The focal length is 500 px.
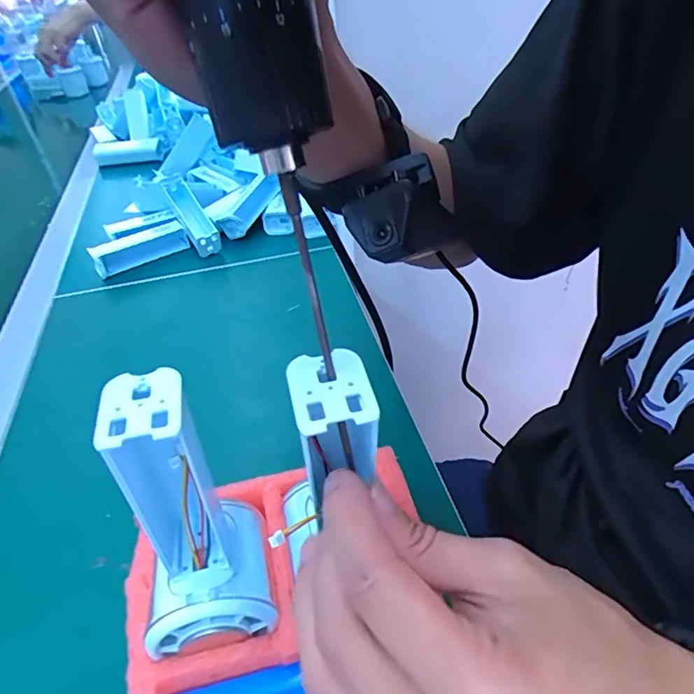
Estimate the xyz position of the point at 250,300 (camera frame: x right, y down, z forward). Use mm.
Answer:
(-96, -46, 501)

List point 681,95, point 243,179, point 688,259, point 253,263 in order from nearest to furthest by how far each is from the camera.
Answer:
point 681,95, point 688,259, point 253,263, point 243,179

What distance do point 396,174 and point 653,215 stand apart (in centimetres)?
12.8

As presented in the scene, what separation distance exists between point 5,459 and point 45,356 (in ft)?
0.385

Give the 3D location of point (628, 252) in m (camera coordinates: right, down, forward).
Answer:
(0.147, -0.049, 0.263)

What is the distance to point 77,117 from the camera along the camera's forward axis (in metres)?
1.514

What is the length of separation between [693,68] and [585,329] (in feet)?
2.020

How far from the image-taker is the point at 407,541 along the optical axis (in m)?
0.159

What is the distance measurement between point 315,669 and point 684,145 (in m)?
0.245

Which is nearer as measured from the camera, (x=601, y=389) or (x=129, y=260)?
(x=601, y=389)

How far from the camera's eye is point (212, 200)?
2.081ft

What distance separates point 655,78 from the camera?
217 millimetres

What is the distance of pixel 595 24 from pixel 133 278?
0.477m

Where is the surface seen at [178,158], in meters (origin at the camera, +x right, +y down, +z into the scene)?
(-0.247, -0.276, 0.736)

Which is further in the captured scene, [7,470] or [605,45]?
[7,470]

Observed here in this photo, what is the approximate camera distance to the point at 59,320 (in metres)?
0.506

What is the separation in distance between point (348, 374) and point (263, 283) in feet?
1.240

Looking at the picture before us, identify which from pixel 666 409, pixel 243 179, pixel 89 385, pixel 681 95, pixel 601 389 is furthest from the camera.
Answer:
pixel 243 179

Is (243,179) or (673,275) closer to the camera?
(673,275)

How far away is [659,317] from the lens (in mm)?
262

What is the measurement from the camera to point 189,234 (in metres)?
0.578

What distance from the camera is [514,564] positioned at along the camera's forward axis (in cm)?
15.4

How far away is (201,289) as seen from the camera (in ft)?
1.722
